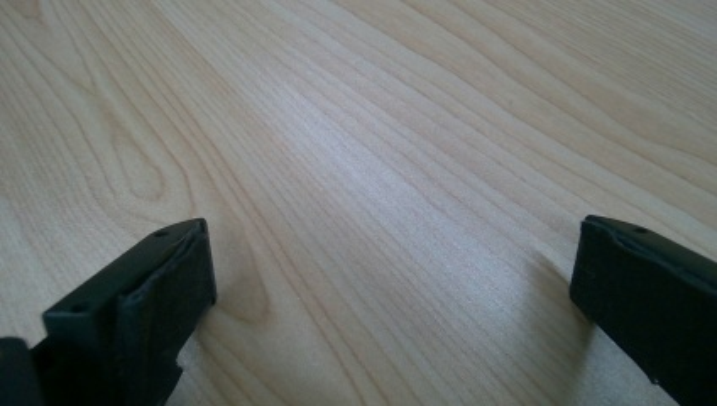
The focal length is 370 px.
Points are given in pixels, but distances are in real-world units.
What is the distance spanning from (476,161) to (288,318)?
7.2cm

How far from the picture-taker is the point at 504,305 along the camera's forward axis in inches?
3.70

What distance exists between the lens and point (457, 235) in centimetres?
10.3

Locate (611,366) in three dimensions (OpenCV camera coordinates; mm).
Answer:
(61, 39, 87)

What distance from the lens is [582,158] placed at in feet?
0.375

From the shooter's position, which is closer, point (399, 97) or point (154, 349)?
point (154, 349)

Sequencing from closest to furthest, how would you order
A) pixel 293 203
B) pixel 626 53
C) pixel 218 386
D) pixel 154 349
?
1. pixel 154 349
2. pixel 218 386
3. pixel 293 203
4. pixel 626 53

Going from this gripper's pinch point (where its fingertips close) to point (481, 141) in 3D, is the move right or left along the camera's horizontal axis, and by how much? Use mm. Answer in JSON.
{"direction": "right", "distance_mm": 30}

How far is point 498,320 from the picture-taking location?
0.303ft

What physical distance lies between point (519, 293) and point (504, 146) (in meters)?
0.047

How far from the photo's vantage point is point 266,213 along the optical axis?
106 mm

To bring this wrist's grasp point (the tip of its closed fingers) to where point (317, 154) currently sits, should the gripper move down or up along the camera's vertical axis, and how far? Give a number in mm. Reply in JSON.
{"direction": "up", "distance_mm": 22}

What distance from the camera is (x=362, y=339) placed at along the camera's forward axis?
9.0cm

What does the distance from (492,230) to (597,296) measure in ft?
0.105

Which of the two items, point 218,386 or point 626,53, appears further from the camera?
point 626,53

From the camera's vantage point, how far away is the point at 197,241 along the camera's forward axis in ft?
0.244

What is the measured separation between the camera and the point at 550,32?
5.53 inches

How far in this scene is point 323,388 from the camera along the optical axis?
8.5 centimetres

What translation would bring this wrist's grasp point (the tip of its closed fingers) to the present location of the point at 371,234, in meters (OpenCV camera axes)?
(-0.005, 0.002, -0.009)

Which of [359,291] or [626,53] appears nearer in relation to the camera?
[359,291]

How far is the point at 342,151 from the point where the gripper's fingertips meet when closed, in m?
0.027

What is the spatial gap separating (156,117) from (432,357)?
0.370 ft

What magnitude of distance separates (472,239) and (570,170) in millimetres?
40

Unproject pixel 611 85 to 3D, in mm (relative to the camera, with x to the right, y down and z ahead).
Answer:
(89, -41, 128)

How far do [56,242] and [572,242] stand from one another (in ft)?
0.472

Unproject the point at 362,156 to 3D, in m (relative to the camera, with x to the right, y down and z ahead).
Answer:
(0.002, -0.014, 0.115)

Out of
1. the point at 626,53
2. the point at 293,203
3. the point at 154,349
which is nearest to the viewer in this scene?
the point at 154,349
